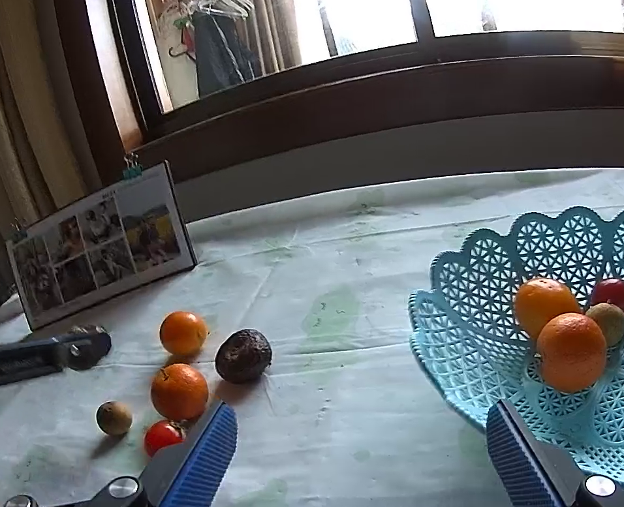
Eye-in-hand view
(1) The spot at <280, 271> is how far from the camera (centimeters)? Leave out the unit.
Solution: 40.5
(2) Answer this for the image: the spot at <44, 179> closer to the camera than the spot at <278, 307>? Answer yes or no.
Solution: No.
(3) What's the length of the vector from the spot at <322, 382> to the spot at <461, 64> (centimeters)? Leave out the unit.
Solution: 68.3
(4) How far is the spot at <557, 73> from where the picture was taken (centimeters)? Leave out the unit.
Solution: 62.8
